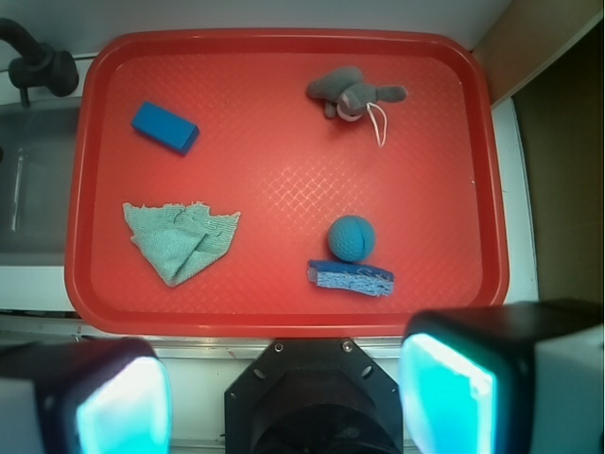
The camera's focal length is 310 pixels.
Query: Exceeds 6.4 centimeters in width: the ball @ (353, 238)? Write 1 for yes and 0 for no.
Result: 0
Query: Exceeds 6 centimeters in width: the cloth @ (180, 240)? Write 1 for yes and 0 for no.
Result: 1
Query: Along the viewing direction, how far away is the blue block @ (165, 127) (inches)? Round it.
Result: In camera coordinates, the blue block @ (165, 127) has a depth of 11 inches.
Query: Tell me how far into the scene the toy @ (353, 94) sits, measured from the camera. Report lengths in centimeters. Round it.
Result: Looking through the camera, the toy @ (353, 94) is about 26 centimeters away.
